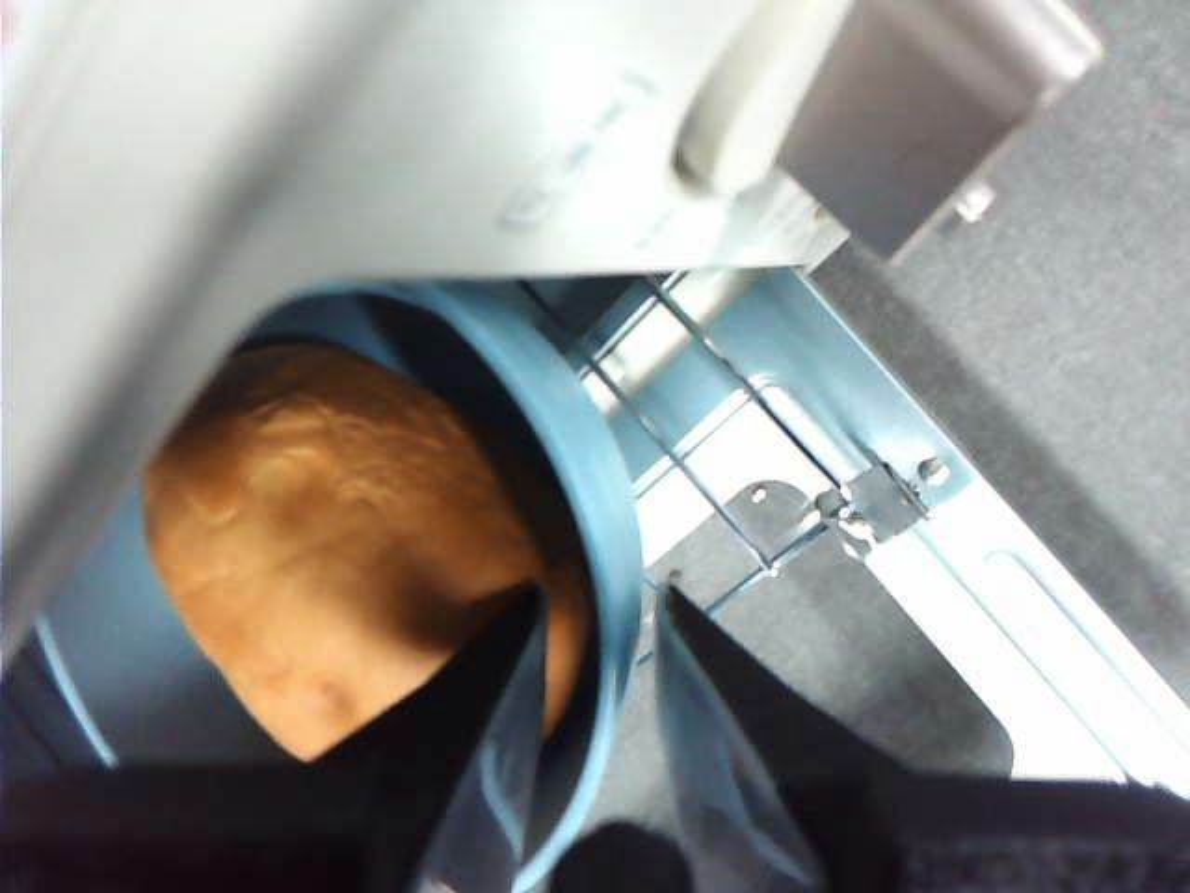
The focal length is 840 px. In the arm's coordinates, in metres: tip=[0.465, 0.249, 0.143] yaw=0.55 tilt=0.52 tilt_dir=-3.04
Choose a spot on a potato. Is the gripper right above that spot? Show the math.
Potato: at (337, 540)
Where the gripper would land: (609, 605)
Gap right in the image ≈ -0.027 m
Gap up in the image ≈ 0.014 m
Image right, in the arm's axes = (cos(yaw), sin(yaw)) = (cos(0.55), sin(0.55)) = (0.853, 0.523)
Image up, in the arm's axes = (-sin(yaw), cos(yaw)) = (-0.523, 0.853)
Move = gap right × image right + gap up × image up = -0.027 × (0.853, 0.523) + 0.014 × (-0.523, 0.853) = (-0.030, -0.002) m
Target = tip + move = (0.465, 0.249) + (-0.030, -0.002) = (0.435, 0.247) m
Distance to move = √((-0.030)² + (-0.002)²) = 0.030 m
Lined up (within 0.02 m)? 0.030 ≥ 0.02, so no
